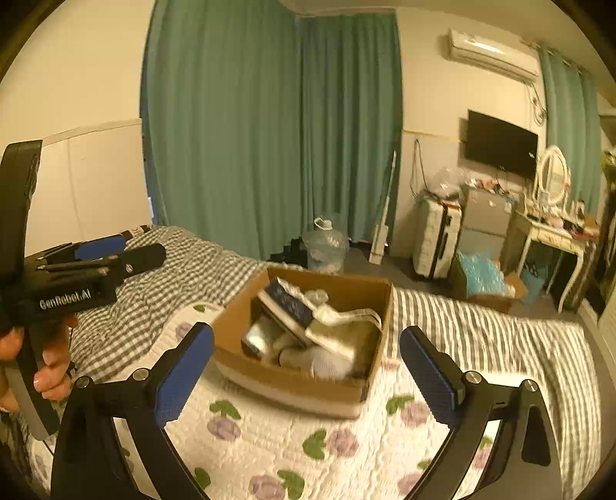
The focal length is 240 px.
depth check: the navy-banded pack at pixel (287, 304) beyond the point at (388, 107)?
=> No.
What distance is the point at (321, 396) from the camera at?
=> ~23.3 centimeters.
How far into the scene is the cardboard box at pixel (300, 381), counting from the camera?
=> ~22.8 centimeters.
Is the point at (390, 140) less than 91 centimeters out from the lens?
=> No.
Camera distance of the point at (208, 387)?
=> ~31.4 centimeters.
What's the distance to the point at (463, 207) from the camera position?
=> ~140.7 centimeters.
